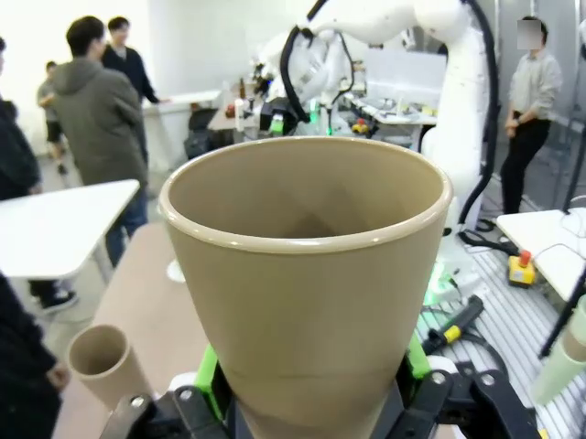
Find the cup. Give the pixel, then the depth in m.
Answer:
(308,274), 0.061 m

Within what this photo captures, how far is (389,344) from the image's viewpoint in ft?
0.268

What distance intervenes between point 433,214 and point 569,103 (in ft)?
10.569

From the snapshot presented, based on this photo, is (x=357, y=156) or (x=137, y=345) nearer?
(x=357, y=156)

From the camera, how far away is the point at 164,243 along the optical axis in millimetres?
794

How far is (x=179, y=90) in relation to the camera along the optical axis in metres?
4.008

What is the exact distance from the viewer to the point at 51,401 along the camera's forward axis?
1.742 feet

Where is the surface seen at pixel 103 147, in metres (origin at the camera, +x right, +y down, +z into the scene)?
(-0.852, -0.345, 1.290)

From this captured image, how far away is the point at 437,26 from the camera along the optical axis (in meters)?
0.505

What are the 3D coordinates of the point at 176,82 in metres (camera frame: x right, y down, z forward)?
(-1.527, -1.846, 3.870)

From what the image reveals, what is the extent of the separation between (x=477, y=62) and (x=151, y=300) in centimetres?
80.3

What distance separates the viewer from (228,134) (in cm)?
277.4

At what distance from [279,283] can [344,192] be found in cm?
6.6

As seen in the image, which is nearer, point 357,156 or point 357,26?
point 357,156

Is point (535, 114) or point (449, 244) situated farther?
point (535, 114)

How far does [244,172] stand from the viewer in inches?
4.53

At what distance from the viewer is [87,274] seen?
201.0 centimetres

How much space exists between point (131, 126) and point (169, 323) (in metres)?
1.161
